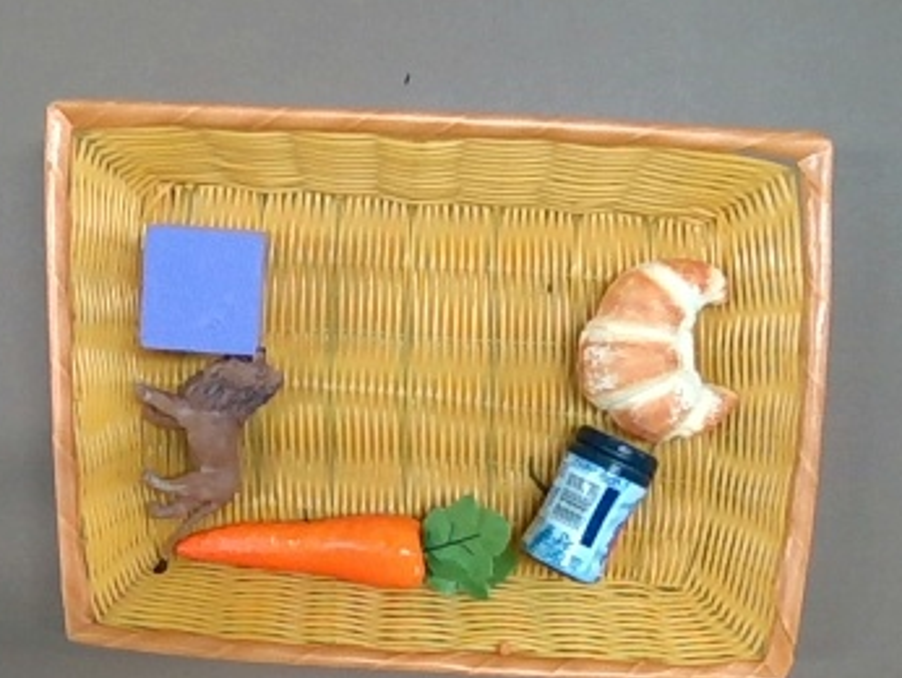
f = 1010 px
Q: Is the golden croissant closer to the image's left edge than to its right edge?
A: no
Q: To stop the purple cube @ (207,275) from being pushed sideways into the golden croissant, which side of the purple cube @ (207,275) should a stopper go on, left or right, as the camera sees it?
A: right
